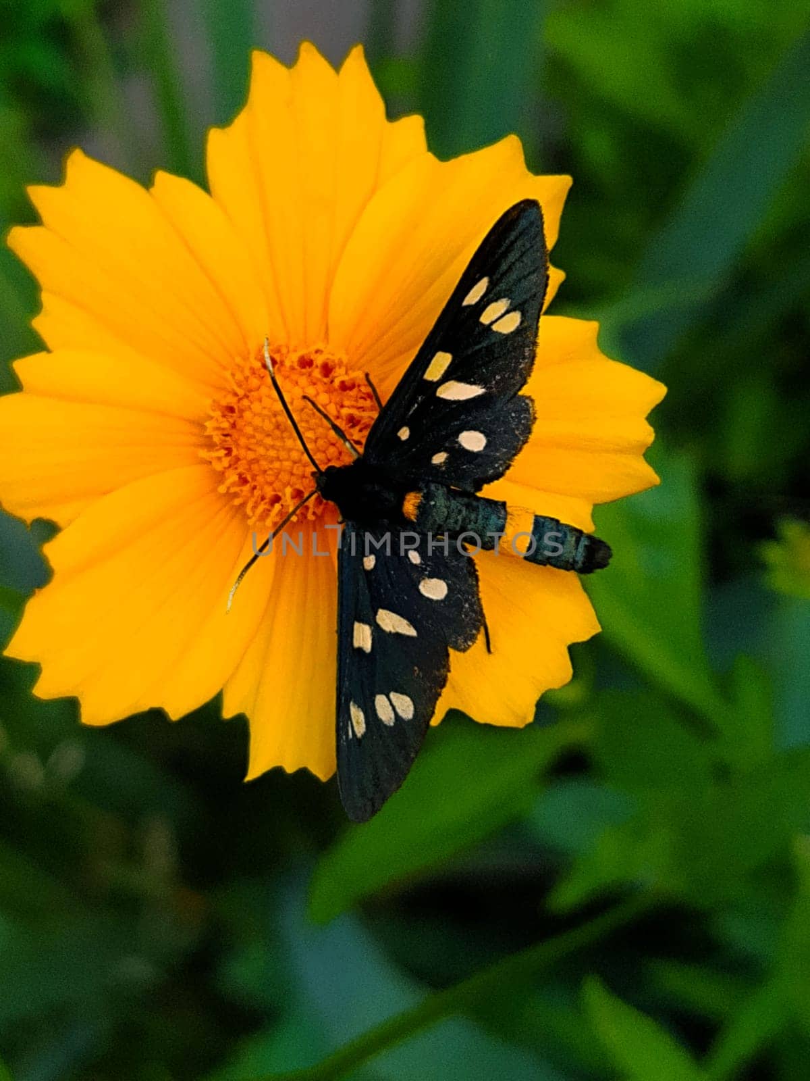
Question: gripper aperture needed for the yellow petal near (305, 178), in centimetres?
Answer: 1

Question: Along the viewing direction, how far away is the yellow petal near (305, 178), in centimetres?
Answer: 9

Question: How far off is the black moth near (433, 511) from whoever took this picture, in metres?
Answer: 0.09

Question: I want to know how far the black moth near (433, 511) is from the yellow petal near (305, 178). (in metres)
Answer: 0.02

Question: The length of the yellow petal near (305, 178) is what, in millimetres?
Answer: 17

